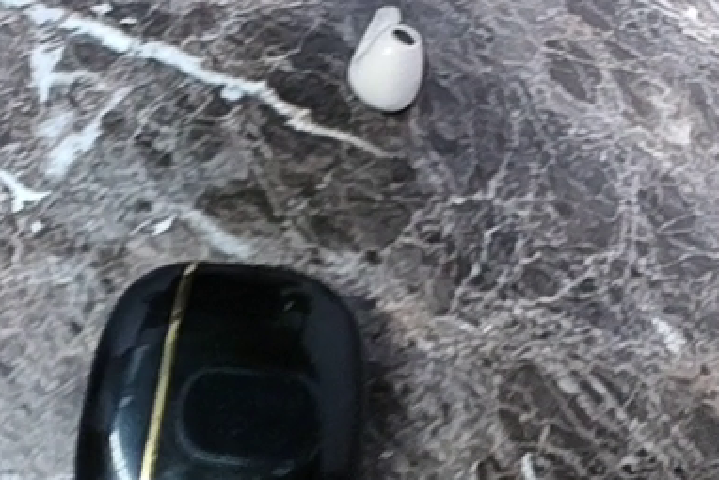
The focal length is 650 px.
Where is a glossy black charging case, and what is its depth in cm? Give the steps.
Location: (223, 416)
Endpoints: (84, 410), (358, 444)
Span in pixels = √((358 - 84)² + (444 - 410)²) = 276 px
Actual span ≈ 4.1 cm
Depth = focal length × actual span / span in pixels = 650 × 4.1 / 276 = 9.7 cm
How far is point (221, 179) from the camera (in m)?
0.13
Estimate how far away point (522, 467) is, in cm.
10.4
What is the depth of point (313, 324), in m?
0.10
